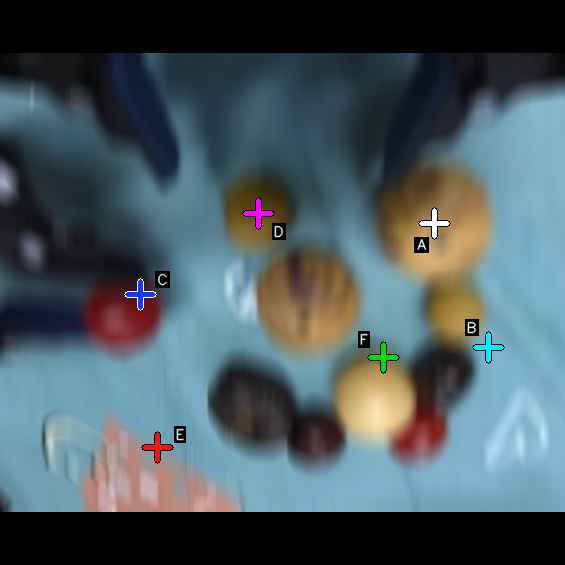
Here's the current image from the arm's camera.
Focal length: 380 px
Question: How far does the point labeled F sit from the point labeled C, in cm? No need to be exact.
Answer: 11

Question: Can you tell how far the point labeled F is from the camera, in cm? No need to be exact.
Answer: 16

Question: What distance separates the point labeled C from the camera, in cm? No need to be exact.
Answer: 14

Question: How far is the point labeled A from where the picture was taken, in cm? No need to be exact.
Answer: 12

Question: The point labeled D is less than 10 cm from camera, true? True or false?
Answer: False

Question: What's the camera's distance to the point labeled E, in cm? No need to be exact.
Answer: 22

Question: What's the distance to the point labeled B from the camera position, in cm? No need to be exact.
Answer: 16

